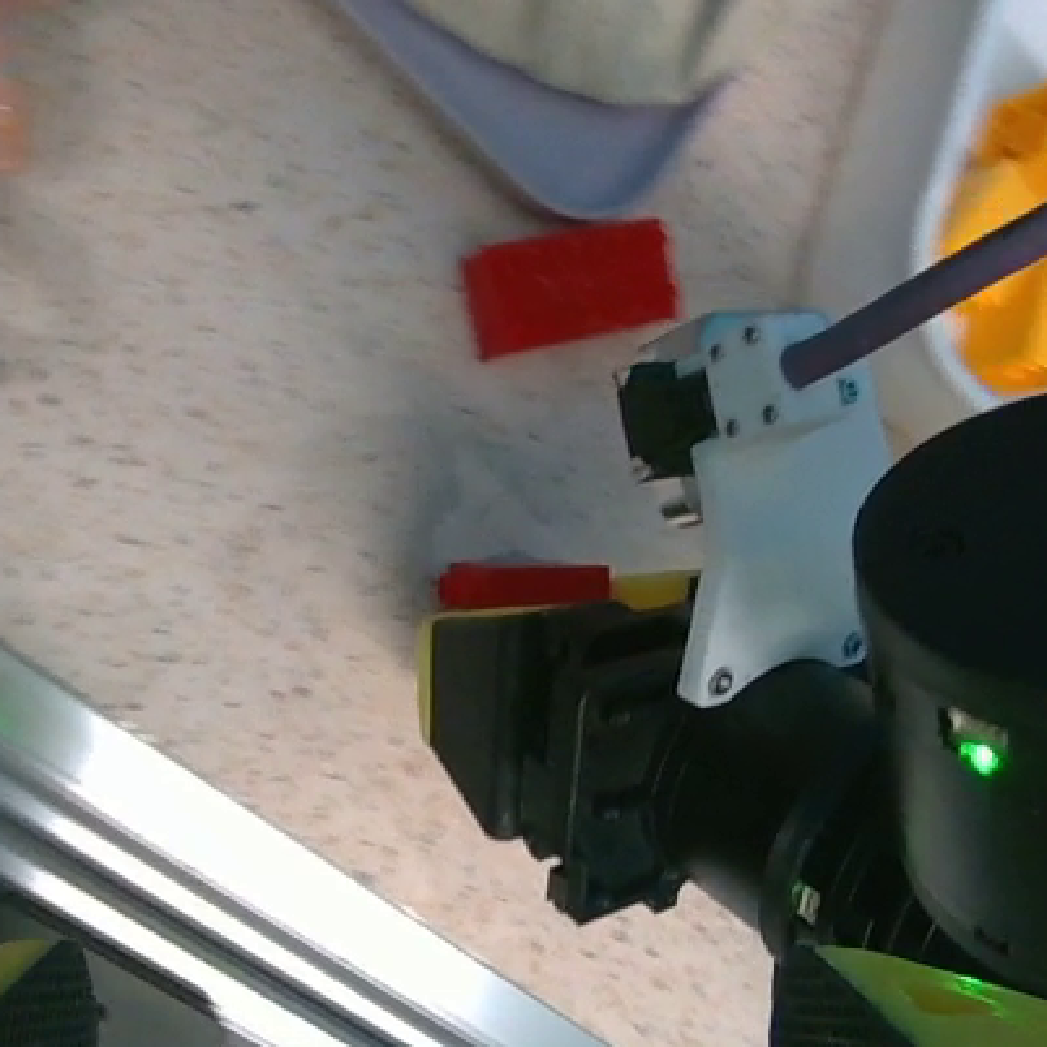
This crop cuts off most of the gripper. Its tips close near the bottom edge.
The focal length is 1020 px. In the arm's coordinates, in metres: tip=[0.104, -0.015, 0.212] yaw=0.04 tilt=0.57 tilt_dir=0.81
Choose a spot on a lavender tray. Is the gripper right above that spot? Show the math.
Lavender tray: at (589, 162)
Going straight down, the gripper lands at: (131, 687)
Gap right in the image ≈ 0.140 m
Gap up in the image ≈ 0.158 m
Image right, in the arm's axes = (cos(yaw), sin(yaw)) = (cos(0.04), sin(0.04)) = (0.999, 0.040)
Image up, in the arm's axes = (-sin(yaw), cos(yaw)) = (-0.040, 0.999)
Move = gap right × image right + gap up × image up = 0.140 × (0.999, 0.040) + 0.158 × (-0.040, 0.999) = (0.134, 0.163) m
Target = tip + move = (0.104, -0.015) + (0.134, 0.163) = (0.238, 0.148) m
Length of the move = √(0.134² + 0.163²) = 0.211 m
Lined up (within 0.02 m)? 0.211 ≥ 0.02, so no
